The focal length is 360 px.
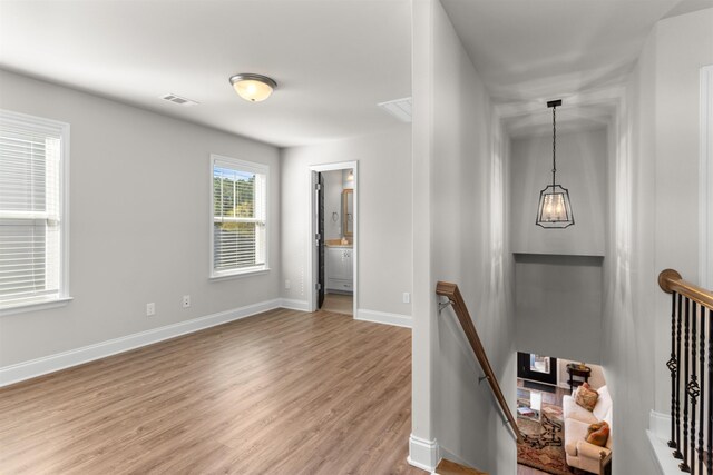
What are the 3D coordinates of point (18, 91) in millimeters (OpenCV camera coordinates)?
(-2803, -1210, 2967)

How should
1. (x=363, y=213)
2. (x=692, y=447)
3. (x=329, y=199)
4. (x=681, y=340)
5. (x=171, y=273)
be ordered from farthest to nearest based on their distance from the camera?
(x=329, y=199) > (x=363, y=213) > (x=171, y=273) > (x=681, y=340) > (x=692, y=447)

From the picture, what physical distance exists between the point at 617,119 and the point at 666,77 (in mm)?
1586

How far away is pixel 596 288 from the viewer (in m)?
5.09

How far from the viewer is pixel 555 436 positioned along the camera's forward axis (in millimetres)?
7254

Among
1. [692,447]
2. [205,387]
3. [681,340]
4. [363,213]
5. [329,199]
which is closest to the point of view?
[692,447]

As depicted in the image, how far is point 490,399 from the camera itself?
137 inches

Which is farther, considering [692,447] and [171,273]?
[171,273]

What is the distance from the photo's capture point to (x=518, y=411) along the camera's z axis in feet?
26.5

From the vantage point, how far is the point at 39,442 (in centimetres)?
214

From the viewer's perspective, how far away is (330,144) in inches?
208

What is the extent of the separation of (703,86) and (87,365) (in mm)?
5124

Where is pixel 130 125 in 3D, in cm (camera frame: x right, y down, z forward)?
(-237, -118, 375)

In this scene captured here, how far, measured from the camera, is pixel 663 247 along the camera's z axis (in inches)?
86.4

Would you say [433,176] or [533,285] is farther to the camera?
[533,285]

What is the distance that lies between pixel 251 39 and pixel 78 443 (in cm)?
278

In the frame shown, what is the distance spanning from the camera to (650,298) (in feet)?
7.68

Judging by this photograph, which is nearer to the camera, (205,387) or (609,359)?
(205,387)

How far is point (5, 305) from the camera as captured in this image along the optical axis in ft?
9.52

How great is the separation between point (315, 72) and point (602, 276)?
4.69m

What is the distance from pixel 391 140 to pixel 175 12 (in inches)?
119

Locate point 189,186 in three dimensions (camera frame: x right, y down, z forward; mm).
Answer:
(-2031, -625, 4363)

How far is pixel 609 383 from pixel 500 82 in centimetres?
384
